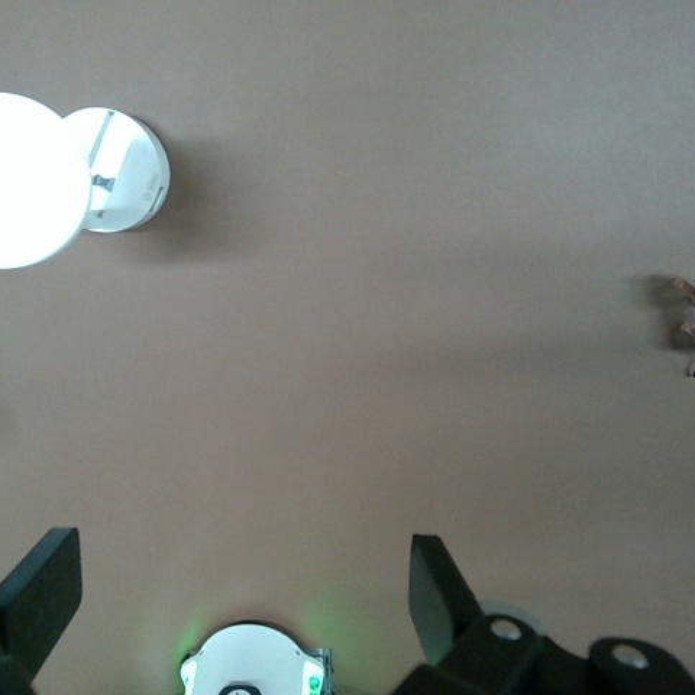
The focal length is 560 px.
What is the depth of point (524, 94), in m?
0.537
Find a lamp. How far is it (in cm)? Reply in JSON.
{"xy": [7, 177], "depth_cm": 37.0}
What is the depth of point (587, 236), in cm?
56.9
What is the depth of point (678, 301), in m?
0.582
